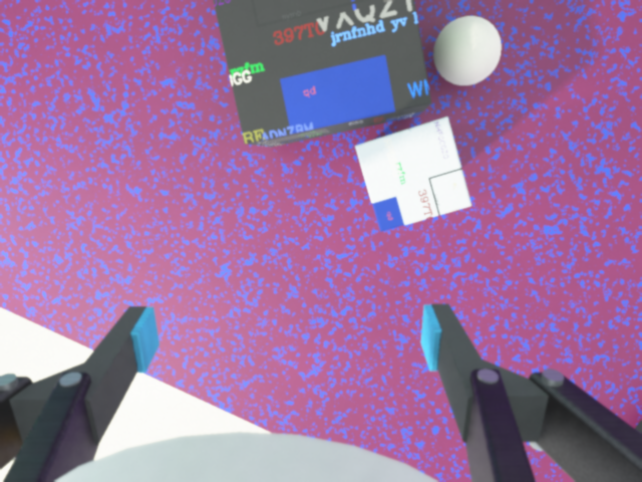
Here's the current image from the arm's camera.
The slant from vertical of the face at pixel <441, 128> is 90 degrees.
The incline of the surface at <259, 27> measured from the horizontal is 0 degrees.
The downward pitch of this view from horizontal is 79 degrees.
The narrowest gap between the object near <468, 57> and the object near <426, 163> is 3 cm.
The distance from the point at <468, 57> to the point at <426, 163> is 11 cm.
